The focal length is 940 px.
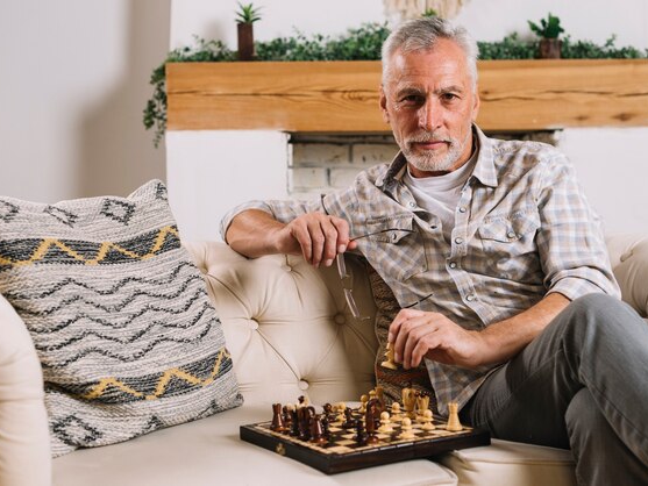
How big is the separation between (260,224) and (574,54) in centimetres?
239

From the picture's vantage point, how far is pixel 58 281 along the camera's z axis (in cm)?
151

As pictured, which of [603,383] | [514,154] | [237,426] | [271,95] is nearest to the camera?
[603,383]

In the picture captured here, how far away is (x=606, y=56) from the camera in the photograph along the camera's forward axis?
385 centimetres

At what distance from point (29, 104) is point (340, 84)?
55.9 inches

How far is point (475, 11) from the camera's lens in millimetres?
3978

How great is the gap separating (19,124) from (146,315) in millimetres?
2807

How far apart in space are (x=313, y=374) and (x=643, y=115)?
2.45m

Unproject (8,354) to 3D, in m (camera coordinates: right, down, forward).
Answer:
(-0.41, 0.14, 1.21)

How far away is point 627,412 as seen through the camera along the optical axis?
51.0 inches

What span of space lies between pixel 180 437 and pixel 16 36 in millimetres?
3091

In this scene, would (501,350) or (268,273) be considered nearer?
(501,350)

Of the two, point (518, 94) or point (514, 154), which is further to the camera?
point (518, 94)

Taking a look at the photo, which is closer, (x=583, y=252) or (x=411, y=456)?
(x=411, y=456)

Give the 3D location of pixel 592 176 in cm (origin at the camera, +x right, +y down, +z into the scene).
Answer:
(111, -28, 386)

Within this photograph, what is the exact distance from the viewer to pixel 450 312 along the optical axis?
1.78m

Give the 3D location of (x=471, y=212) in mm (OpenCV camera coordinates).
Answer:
(287, -60, 1817)

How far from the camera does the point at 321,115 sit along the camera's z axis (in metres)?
3.71

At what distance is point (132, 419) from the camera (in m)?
1.51

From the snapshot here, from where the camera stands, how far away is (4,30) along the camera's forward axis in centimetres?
411

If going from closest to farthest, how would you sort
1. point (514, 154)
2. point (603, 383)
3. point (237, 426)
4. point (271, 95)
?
point (603, 383), point (237, 426), point (514, 154), point (271, 95)

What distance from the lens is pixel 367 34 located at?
3849mm

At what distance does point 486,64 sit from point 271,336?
7.11 feet
